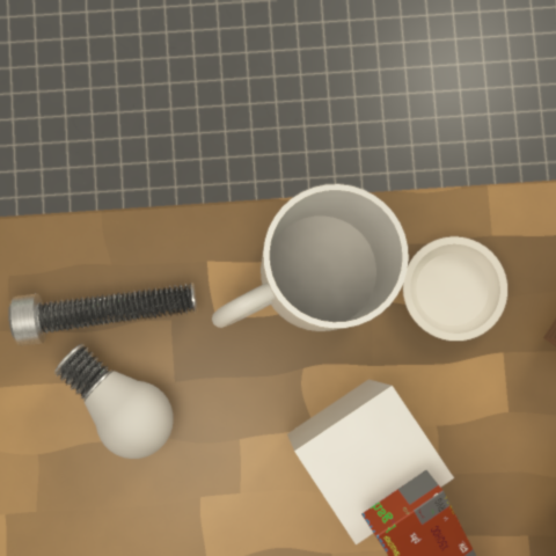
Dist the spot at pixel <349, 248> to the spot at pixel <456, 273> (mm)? 71
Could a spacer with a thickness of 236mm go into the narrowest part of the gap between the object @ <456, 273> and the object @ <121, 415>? No.
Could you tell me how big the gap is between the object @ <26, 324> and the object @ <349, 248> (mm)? 19
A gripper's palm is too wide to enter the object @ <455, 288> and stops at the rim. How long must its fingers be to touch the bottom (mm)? 8
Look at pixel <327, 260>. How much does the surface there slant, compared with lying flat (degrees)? 0
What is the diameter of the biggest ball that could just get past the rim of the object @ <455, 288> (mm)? 56
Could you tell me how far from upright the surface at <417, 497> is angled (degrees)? 42
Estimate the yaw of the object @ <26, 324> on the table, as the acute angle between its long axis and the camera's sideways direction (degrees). 8
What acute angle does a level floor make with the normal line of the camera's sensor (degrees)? 85
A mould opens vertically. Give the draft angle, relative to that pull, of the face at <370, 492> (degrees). 90
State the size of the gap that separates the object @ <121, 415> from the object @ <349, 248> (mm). 55
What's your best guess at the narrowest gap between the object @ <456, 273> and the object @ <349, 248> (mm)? 14
